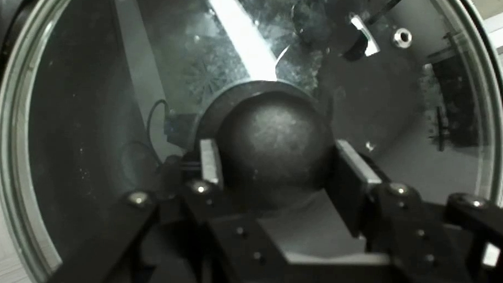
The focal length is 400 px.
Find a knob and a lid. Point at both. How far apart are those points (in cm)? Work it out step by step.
Knob: pixel (276, 126), depth ≈ 15.3 cm
Lid: pixel (251, 49), depth ≈ 20.5 cm
Offset across the image ≈ 3.9 cm
Depth offset = 20.5 - 15.3 = 5.2 cm
Total distance = √(offset across the image² + depth offset²) = √(3.9² + 5.2²) = 6.5 cm
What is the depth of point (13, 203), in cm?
20.0
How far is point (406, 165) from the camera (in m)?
0.208
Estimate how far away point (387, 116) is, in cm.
20.8
